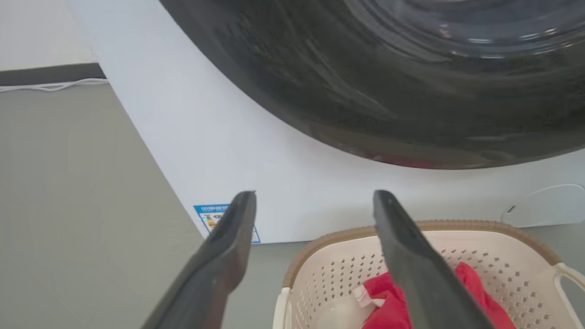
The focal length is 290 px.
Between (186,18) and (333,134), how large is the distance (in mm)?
129

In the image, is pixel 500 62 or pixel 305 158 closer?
pixel 500 62

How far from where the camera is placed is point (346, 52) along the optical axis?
21.1 centimetres

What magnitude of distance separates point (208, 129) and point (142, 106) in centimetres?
5.9

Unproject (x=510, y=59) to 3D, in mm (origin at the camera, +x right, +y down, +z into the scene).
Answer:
(167, -81, 213)

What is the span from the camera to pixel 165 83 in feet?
0.85

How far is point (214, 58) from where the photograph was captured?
0.21 m

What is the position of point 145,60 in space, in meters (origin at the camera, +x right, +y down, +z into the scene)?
(-0.115, -0.082, 0.245)

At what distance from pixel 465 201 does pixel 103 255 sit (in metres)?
0.58

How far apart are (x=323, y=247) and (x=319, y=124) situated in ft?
0.51

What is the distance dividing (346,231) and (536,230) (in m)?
0.37

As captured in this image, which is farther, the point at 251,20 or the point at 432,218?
the point at 432,218

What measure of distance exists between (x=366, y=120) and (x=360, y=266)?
21.9 cm

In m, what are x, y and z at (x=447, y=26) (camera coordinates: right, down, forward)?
(0.116, -0.105, 0.217)

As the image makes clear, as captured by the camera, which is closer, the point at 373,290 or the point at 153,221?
the point at 373,290

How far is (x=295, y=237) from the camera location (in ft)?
1.47

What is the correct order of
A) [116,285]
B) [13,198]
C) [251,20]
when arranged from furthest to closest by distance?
[13,198] → [116,285] → [251,20]

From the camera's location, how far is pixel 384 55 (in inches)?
8.51

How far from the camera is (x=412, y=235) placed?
0.08 m

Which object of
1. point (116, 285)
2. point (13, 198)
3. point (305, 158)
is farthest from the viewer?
point (13, 198)

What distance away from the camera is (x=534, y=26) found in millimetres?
207

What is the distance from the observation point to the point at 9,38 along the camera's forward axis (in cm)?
91.0

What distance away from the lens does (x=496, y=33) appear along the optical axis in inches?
8.37
